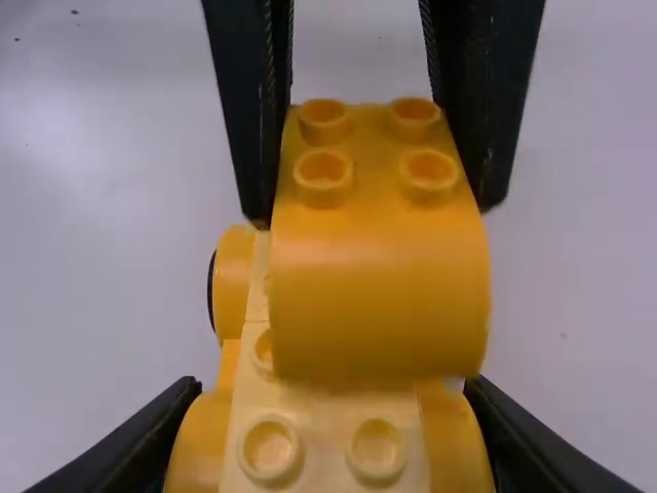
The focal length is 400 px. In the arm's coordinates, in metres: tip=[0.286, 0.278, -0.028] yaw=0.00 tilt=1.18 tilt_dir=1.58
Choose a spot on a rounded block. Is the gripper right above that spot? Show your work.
Rounded block: at (378, 248)
Spot straight below the gripper: (332, 398)
Offset right in the picture ≈ 0.008 m
Offset up in the picture ≈ 0.003 m
Picture right, in the arm's axes = (cos(yaw), sin(yaw)) = (cos(0.00), sin(0.00)) = (1.000, 0.000)
Picture up, in the arm's axes = (-sin(yaw), cos(yaw)) = (0.000, 1.000)
Move = offset right · picture right + offset up · picture up = 0.008 · (1.000, 0.000) + 0.003 · (0.000, 1.000) = (0.008, 0.003) m
Goal = tip + move = (0.286, 0.278) + (0.008, 0.003) = (0.294, 0.281) m
Distance to move = √(0.008² + 0.003²) = 0.009 m
Lined up (within 0.02 m)? 0.009 < 0.02, so yes
